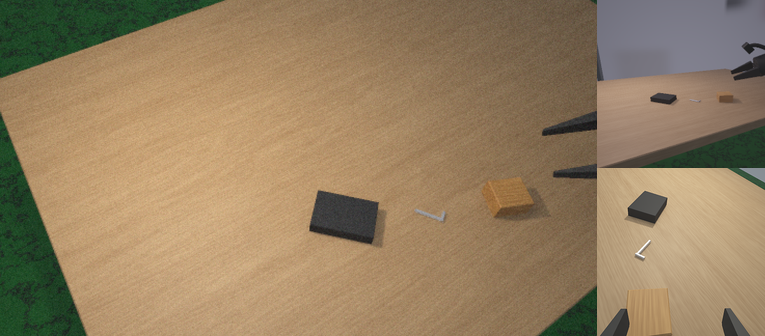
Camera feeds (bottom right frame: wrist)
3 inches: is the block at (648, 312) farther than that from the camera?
Yep

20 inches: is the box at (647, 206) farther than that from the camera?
Nope

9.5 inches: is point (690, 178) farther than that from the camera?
Yep

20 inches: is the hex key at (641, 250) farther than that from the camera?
Nope

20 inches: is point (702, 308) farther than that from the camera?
Nope

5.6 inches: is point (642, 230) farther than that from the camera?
Yep

